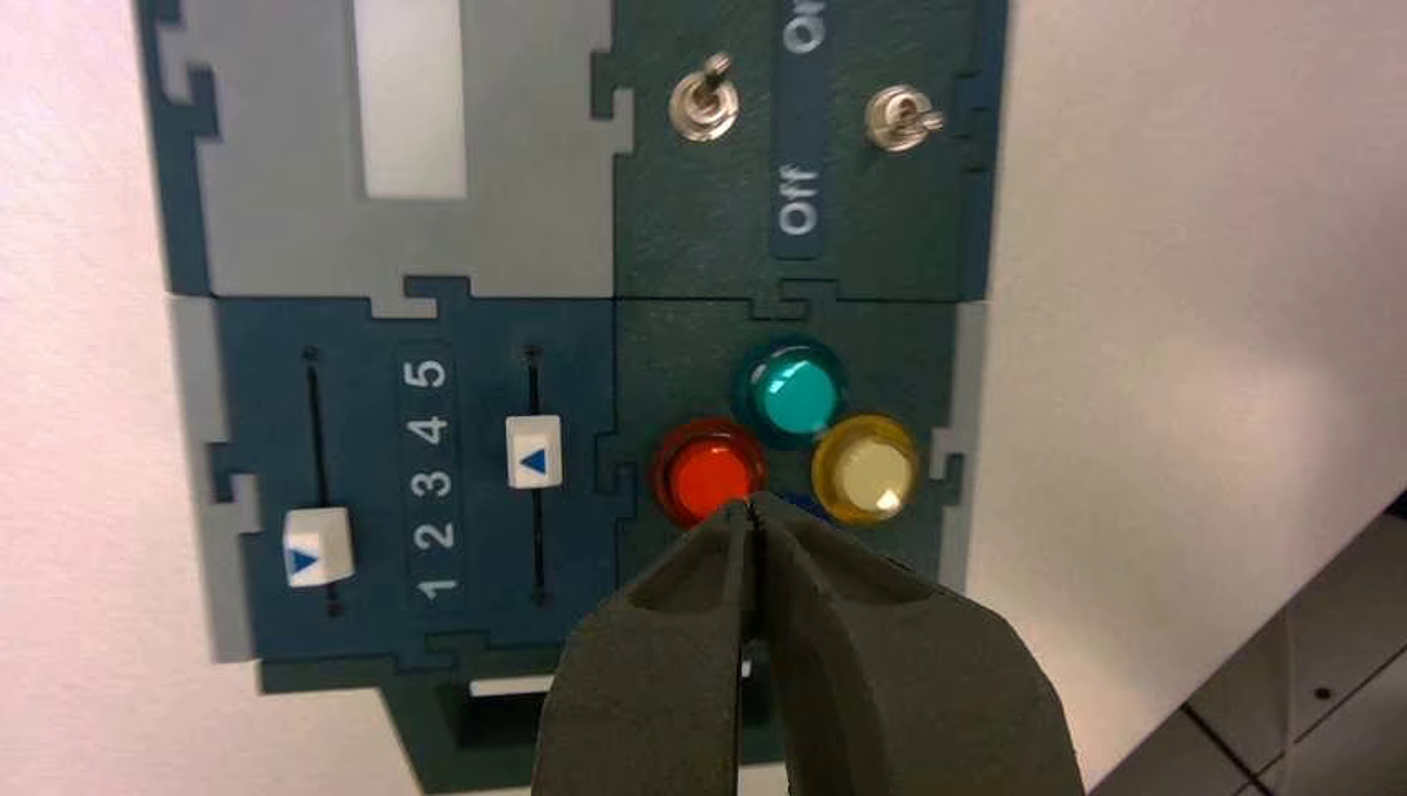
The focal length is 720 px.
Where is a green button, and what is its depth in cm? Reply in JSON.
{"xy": [798, 393], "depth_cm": 19.6}
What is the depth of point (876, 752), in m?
0.069
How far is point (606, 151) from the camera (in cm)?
18.6
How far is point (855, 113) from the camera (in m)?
0.194
